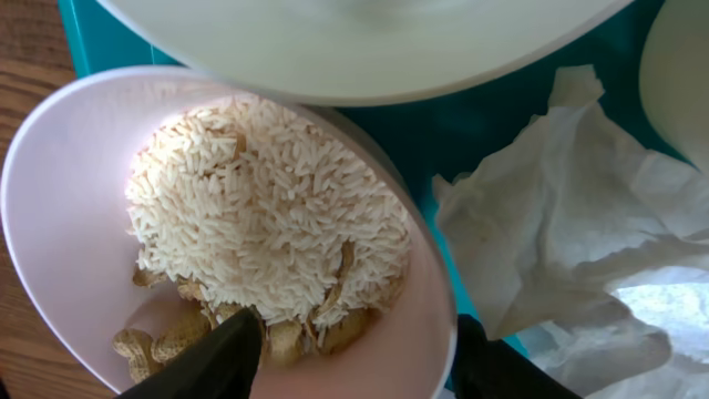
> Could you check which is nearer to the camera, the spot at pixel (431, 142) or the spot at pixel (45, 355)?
spot at pixel (431, 142)
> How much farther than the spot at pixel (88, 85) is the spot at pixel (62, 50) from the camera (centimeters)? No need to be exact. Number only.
5
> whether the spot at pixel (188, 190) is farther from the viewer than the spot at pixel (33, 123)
yes
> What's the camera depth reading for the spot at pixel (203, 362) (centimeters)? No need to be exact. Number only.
6
